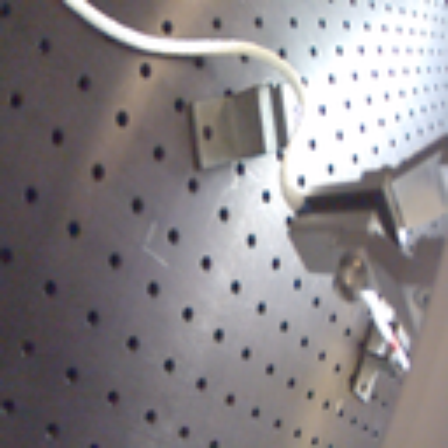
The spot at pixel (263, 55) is twenty-one millimetres above the table.
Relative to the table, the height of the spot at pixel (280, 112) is twenty-four millimetres.
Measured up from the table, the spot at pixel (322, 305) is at zero millimetres.
